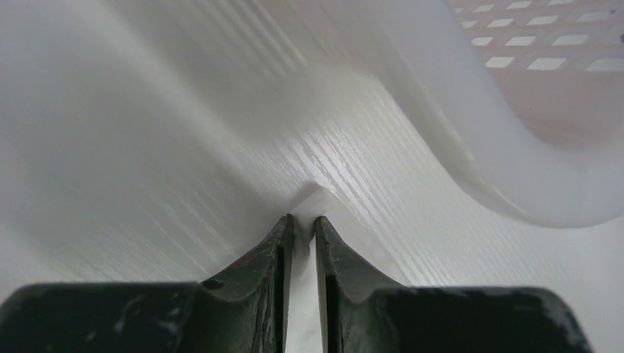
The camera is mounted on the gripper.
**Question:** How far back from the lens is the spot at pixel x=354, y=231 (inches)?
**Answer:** It's roughly 6.4 in from the lens.

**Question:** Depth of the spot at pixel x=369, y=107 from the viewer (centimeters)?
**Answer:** Its depth is about 15.2 cm.

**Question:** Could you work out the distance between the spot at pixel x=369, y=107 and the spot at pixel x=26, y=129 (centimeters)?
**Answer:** 13.8 cm or so.

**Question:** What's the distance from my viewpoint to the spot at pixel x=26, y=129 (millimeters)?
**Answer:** Roughly 115 mm from the viewpoint.

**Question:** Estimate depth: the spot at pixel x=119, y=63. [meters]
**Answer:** That's 0.120 m.

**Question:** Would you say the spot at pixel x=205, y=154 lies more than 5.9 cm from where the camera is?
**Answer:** yes

